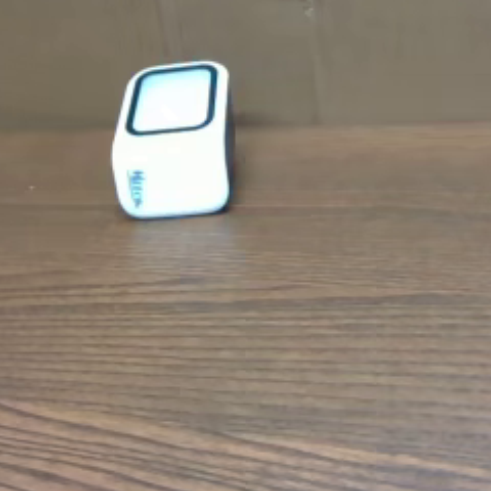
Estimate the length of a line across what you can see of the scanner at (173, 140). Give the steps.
True span ≈ 9.3 cm
Endpoints: (114, 144), (232, 138)
Span in the image = sqrt((232 - 114)^2 + (144 - 138)^2) = 118 px
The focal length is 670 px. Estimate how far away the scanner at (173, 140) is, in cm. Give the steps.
Depth = focal length * true span / span in the image = 670 * 9.3 / 118 = 52.8 cm
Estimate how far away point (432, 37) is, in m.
0.585
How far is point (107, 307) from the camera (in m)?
0.432
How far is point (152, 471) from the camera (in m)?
0.311
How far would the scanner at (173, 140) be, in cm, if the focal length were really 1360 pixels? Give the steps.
Depth = focal length * true span / span in the image = 1360 * 9.3 / 118 = 107.2 cm
